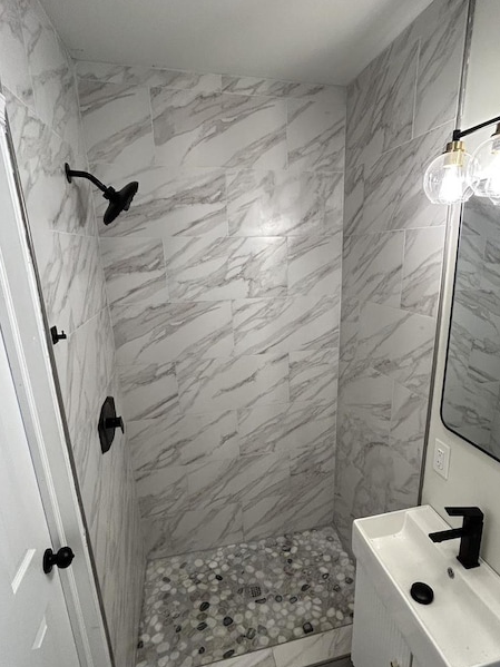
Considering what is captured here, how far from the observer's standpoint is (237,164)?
1.96m

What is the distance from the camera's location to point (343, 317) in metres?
2.15

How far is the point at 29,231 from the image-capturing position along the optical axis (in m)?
1.08

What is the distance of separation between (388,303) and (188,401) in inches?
47.9

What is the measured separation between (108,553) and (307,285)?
1602 millimetres

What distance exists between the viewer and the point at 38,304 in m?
1.07

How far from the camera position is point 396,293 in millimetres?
1583

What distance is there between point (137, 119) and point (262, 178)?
624 millimetres

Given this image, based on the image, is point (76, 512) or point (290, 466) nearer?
point (76, 512)

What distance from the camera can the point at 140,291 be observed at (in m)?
1.98

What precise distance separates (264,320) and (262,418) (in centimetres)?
61

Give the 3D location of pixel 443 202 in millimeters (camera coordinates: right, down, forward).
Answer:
(612, -405, 1137)

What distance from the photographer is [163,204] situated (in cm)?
193

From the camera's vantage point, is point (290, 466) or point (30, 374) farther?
point (290, 466)

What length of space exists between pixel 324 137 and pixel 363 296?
2.84ft

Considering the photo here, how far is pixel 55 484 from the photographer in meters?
1.13

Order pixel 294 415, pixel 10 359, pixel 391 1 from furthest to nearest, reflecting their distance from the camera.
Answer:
pixel 294 415 > pixel 391 1 > pixel 10 359

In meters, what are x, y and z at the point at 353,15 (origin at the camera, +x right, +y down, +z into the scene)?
(0.38, -1.13, 1.39)

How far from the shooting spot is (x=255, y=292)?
2.08 metres

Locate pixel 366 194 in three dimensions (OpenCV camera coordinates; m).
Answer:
(0.58, -0.67, 1.82)

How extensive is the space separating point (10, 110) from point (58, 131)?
1.41 ft

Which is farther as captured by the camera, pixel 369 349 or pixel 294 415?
pixel 294 415

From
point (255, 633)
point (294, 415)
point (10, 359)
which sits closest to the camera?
point (10, 359)
